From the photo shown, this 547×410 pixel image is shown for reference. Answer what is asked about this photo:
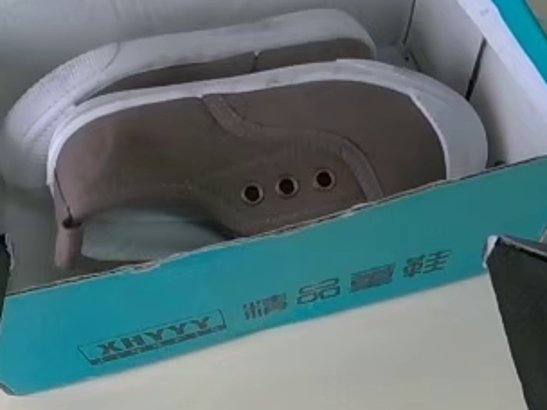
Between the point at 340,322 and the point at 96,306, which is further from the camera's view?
the point at 340,322

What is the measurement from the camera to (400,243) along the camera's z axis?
0.742 feet

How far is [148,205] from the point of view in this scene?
24.0cm

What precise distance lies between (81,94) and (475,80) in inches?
5.66

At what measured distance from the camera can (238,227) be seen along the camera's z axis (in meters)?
0.24

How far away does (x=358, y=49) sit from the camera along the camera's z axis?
0.881ft

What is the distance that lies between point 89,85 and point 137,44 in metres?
0.02

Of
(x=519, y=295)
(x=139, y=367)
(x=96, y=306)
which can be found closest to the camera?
(x=519, y=295)

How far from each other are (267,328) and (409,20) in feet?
0.48

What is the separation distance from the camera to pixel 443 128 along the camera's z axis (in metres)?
0.24

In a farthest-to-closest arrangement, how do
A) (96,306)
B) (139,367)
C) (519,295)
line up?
(139,367), (96,306), (519,295)

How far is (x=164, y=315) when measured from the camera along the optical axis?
8.84 inches

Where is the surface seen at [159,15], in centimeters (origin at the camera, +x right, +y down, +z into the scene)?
(-4.5, -7.5, 27.8)

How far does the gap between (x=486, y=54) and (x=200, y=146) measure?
0.10 metres

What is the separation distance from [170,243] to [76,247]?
0.03 metres

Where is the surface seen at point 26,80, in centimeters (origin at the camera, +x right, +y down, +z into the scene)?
(-10.2, -5.2, 28.5)

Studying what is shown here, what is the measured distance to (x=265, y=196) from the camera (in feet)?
0.79

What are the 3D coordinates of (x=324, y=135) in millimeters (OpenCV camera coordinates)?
(17, -23, 242)

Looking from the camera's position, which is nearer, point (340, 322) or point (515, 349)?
point (515, 349)

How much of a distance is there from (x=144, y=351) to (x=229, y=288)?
0.153 feet

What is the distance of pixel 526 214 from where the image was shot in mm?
231

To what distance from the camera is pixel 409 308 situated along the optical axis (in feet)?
0.83
